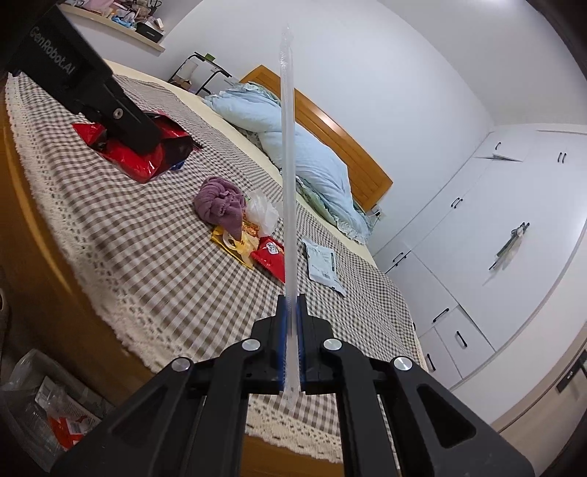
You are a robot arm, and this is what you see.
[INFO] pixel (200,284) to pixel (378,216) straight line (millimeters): 2109
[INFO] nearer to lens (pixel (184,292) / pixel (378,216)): pixel (184,292)
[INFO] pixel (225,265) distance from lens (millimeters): 278
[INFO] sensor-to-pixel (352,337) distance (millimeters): 387
